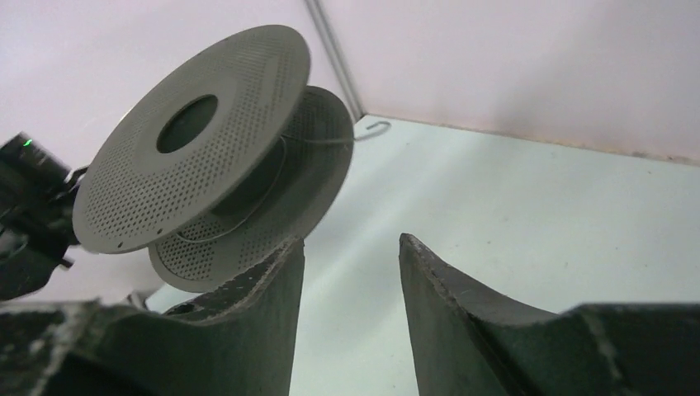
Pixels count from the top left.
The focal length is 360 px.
With the camera unmoved, the horizontal direction the spool must move in to be centred is right.
For horizontal centring in the image, the thin disc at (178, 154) has to move to the right.
